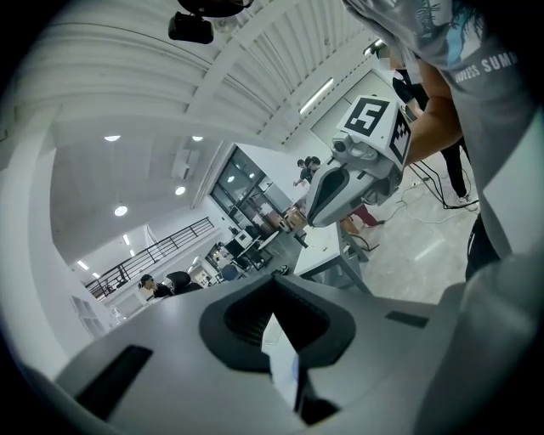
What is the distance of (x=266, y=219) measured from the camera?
223.16 inches

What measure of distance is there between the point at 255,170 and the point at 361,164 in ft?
18.539

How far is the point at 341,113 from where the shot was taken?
3274 millimetres

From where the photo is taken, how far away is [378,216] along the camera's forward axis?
182.1cm

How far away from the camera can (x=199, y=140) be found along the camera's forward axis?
4086 millimetres

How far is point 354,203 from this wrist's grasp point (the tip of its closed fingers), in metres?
0.121

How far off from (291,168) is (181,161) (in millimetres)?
4324

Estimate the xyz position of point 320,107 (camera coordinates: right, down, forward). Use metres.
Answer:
(1.674, -3.704, 3.450)

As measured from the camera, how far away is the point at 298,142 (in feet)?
13.433

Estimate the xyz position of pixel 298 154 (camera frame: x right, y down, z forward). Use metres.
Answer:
(0.947, -2.166, 4.218)

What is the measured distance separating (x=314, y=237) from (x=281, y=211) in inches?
166.56

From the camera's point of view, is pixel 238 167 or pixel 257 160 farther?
pixel 238 167

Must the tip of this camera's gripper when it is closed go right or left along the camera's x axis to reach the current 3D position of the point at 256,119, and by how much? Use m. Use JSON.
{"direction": "left", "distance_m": 0.329}

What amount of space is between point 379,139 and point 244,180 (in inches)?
235.99

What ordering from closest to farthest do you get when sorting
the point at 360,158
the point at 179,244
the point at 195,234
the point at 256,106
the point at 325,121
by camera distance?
the point at 360,158 < the point at 256,106 < the point at 325,121 < the point at 179,244 < the point at 195,234

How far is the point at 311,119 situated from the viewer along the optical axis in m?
3.705

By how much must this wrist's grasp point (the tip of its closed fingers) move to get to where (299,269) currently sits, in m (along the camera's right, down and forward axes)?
(0.212, 0.381, 0.850)

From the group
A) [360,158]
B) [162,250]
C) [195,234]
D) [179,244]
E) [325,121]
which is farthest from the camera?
[195,234]

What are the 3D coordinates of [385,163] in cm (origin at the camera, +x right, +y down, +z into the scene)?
(13.5, -6.2, 11.6)

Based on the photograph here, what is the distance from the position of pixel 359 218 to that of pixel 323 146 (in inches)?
113.81

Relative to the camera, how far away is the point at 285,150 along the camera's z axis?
427.6 cm

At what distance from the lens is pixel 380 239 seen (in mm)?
1438

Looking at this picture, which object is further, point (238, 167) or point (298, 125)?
point (238, 167)

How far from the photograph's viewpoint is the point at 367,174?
0.133 meters

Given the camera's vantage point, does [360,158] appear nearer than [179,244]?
Yes

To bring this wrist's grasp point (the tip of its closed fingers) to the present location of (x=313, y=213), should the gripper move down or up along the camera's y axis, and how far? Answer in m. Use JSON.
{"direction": "up", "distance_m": 0.056}

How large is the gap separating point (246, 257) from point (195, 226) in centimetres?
419.1
